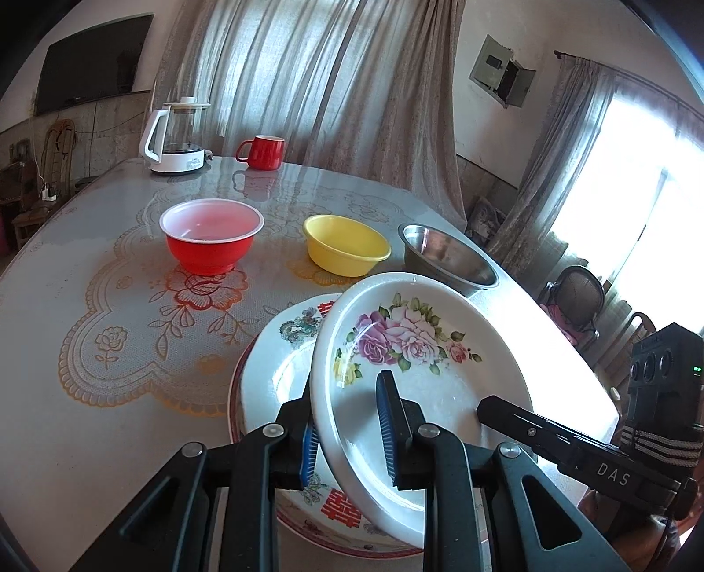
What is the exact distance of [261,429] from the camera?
0.077 m

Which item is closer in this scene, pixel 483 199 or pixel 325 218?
pixel 325 218

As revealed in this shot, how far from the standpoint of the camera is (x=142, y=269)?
227 millimetres

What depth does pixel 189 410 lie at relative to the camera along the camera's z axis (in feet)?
0.495

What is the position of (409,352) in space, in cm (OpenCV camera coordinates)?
(3.5, 2.7, 15.6)

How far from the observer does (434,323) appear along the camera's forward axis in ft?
0.552

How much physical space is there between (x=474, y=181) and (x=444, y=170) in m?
0.841

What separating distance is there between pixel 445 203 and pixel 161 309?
2083mm

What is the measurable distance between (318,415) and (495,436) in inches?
4.76

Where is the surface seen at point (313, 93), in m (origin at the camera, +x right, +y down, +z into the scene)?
(-0.232, -1.375, 1.326)

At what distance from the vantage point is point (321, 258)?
1.021ft

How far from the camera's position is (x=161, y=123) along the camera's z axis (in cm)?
35.0

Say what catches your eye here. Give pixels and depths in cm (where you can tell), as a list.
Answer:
- kettle (175, 137): 39.9 cm
- red mug (261, 152): 56.8 cm
- lace-patterned table (109, 308)
- red bowl (210, 236)
- yellow bowl (345, 244)

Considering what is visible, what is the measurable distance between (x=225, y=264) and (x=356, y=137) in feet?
5.575

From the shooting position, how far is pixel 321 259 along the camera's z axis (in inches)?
12.31

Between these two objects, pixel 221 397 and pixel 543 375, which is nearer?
pixel 221 397

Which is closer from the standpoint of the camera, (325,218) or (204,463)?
(204,463)

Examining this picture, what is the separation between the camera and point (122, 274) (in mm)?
211
